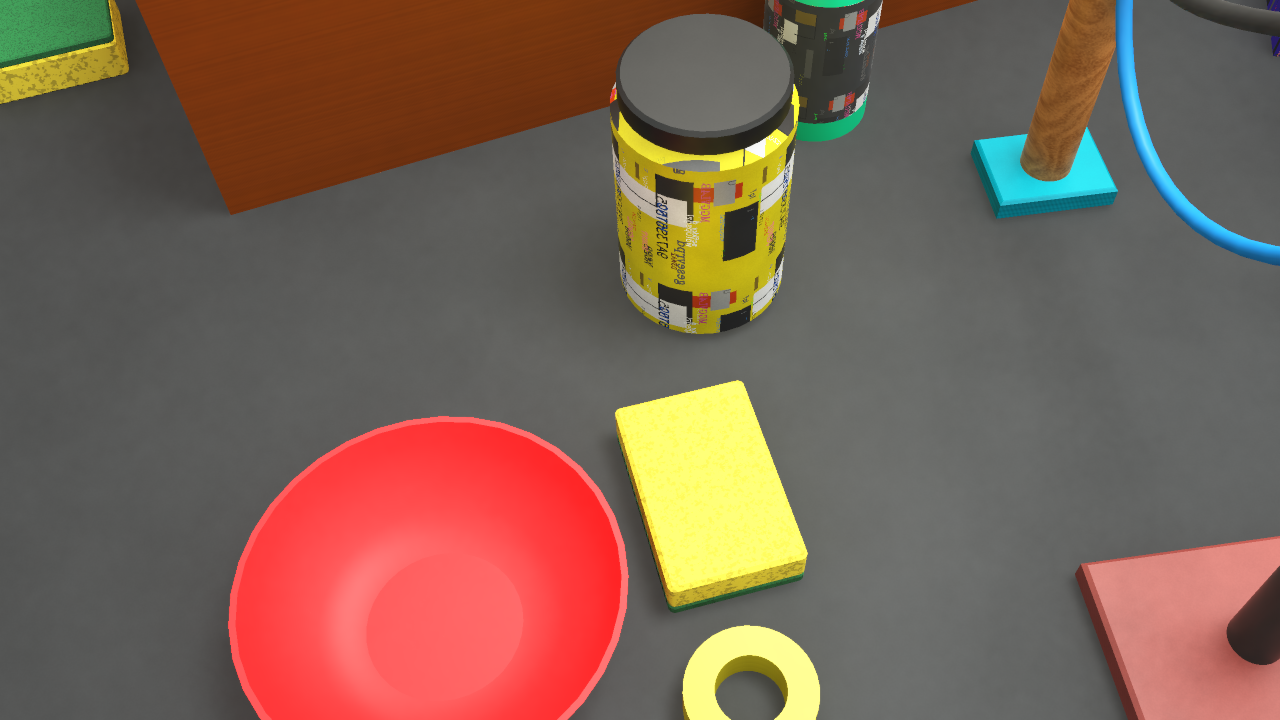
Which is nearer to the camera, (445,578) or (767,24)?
(445,578)

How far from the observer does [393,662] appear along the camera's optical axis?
1.884ft

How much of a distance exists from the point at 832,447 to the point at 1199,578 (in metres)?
0.179

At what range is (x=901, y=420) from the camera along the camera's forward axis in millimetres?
645

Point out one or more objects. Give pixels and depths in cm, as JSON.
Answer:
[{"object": "sponge", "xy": [709, 496], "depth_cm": 59.4}, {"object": "bowl", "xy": [430, 581], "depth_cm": 59.7}]

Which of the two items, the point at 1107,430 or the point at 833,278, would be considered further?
the point at 833,278

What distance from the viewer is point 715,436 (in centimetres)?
61.3

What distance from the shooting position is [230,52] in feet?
2.140

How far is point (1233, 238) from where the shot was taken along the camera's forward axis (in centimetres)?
53.0

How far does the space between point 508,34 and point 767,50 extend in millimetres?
186

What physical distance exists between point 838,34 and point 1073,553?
303 millimetres

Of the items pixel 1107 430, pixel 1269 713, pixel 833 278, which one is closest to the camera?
pixel 1269 713

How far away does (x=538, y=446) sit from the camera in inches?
23.17

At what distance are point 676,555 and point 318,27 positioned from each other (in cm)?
33.4

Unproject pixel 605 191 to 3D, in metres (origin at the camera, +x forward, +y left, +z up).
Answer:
(0.741, 0.020, 0.099)

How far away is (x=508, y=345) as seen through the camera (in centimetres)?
67.9

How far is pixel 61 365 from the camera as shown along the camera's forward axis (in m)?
0.680

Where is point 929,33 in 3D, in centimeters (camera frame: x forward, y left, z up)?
(81.2, -18.7, 21.1)
